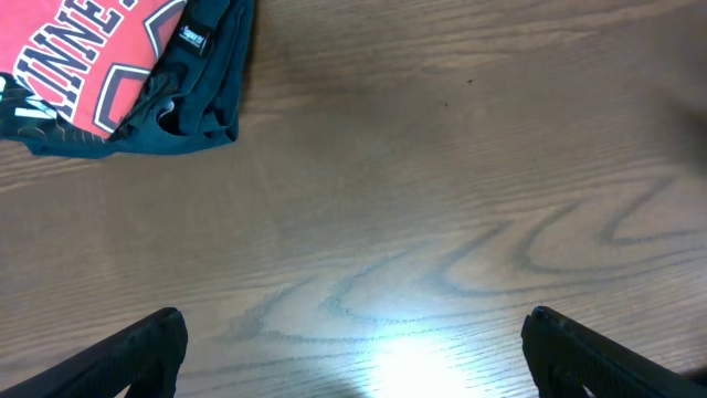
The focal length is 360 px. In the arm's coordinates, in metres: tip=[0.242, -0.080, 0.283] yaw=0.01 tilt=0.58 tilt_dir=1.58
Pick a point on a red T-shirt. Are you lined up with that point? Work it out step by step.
Red T-shirt: pixel (82, 45)
Spot straight below the gripper: (354, 264)
Offset right in the picture ~ -0.225 m
Offset up in the picture ~ 0.181 m
Picture right, in the arm's axes = (cos(yaw), sin(yaw)) = (cos(0.01), sin(0.01)) = (1.000, 0.010)
Picture up, in the arm's axes = (-sin(yaw), cos(yaw)) = (-0.010, 1.000)
Move = offset right * picture right + offset up * picture up = -0.225 * (1.000, 0.010) + 0.181 * (-0.010, 1.000) = (-0.227, 0.179) m
Target = tip + move = (0.242, -0.080) + (-0.227, 0.179) = (0.015, 0.099) m
Length of the move = sqrt((-0.227)**2 + 0.179**2) = 0.289 m
Lined up (within 0.02 m)? 0.289 >= 0.02, so no
